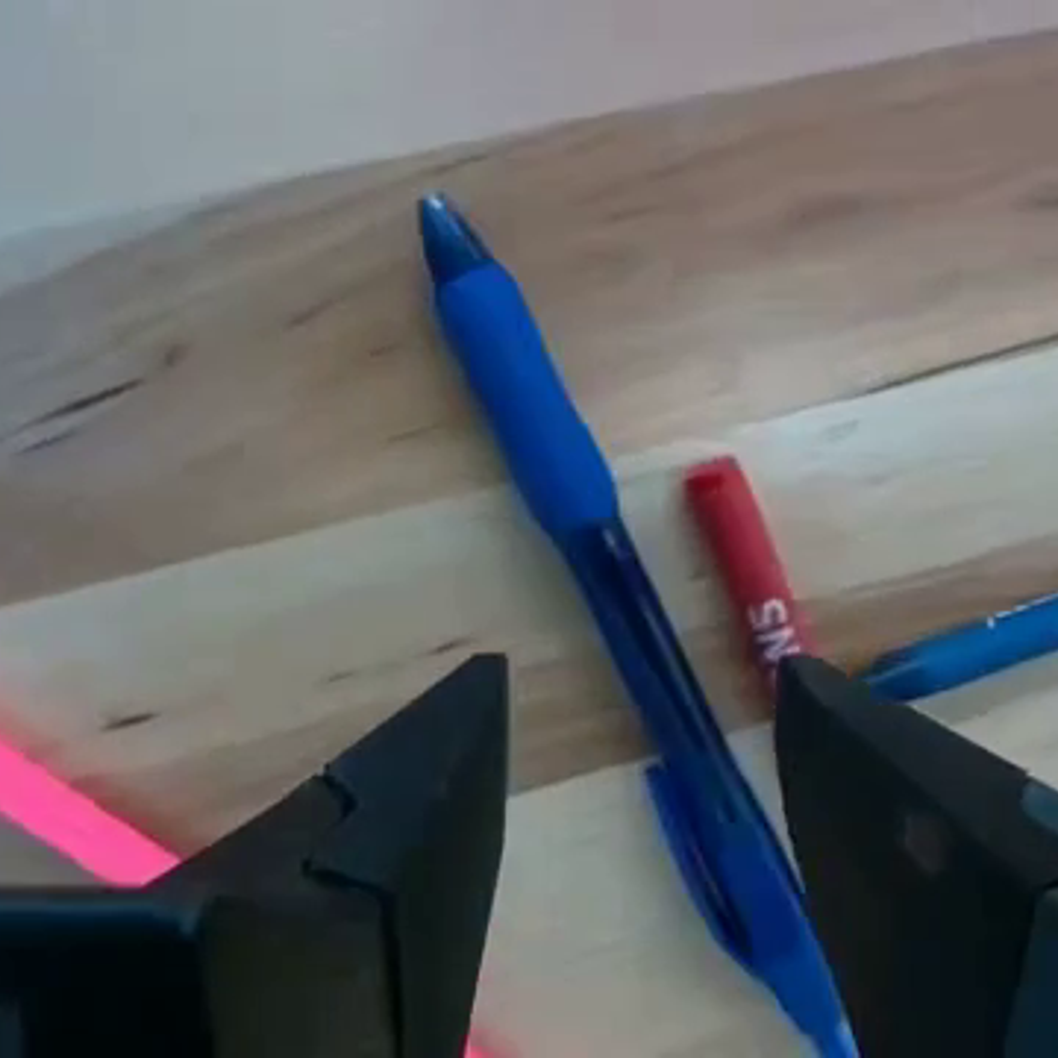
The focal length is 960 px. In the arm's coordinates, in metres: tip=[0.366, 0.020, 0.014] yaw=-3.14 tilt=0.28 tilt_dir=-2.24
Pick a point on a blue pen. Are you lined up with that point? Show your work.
Blue pen: at (595, 559)
Going straight down, the gripper lands at: (616, 655)
Error right in the picture ≈ -0.003 m
Error up in the picture ≈ 0.014 m
Picture right, in the arm's axes = (cos(yaw), sin(yaw)) = (cos(-3.14), sin(-3.14)) = (-1.000, -0.002)
Picture up, in the arm's axes = (-sin(yaw), cos(yaw)) = (0.002, -1.000)
Move = error right × picture right + error up × picture up = -0.003 × (-1.000, -0.002) + 0.014 × (0.002, -1.000) = (0.003, -0.014) m
New position = tip + move = (0.366, 0.020) + (0.003, -0.014) = (0.369, 0.006) m
Length of the move = √(0.003² + (-0.014)²) = 0.014 m
Lined up (within 0.02 m)? 0.014 < 0.02, so yes
